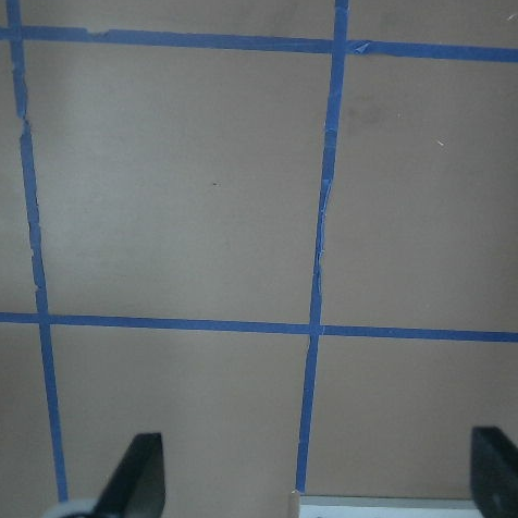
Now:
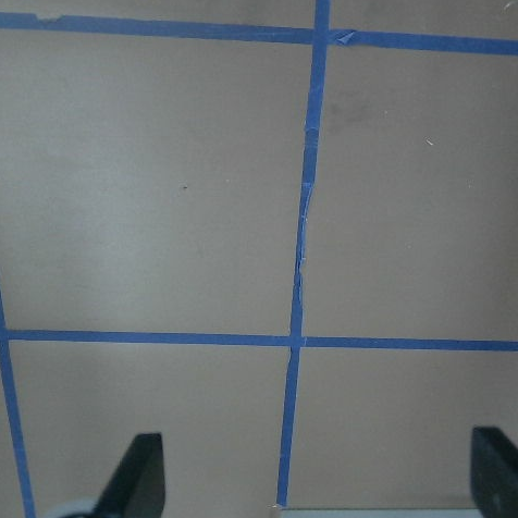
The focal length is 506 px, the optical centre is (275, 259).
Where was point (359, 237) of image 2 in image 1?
[375, 231]
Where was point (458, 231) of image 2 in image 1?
[468, 226]
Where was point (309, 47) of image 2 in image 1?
[329, 56]
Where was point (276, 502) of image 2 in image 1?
[295, 487]
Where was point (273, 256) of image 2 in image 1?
[294, 248]
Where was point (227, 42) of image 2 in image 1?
[255, 52]
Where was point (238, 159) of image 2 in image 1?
[264, 158]
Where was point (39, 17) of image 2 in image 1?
[89, 31]
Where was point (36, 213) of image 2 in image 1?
[80, 207]
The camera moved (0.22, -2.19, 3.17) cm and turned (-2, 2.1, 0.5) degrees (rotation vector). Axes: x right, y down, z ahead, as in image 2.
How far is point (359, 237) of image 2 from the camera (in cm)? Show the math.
Same point in image 1: (375, 231)
Lens distortion: small
With the camera's turn undone = (375, 231) rotated by (2, -2.1, -0.5) degrees = (356, 213)
Parallax in y = 213 - 237 = -24 px
Pixels from centre = 213 - 259 = -46 px
Depth = (focal length × move down - pixels from centre × move ahead) / parallax = (506 × (-2.19) - (-46) × 3.17) / (-24) = (-1108.14 - (-145.82)) / (-24) = -962.32 / (-24) = 40.1 cm
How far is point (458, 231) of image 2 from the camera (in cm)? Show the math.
Same point in image 1: (468, 226)
Lens distortion: small
With the camera's turn undone = (468, 226) rotated by (2, -2.1, -0.5) degrees = (447, 207)
Parallax in y = 207 - 231 = -24 px
Pixels from centre = 207 - 259 = -52 px
Depth = (focal length × move down - pixels from centre × move ahead) / parallax = (506 × (-2.19) - (-52) × 3.17) / (-24) = (-1108.14 - (-164.84)) / (-24) = -943.3 / (-24) = 39.3 cm
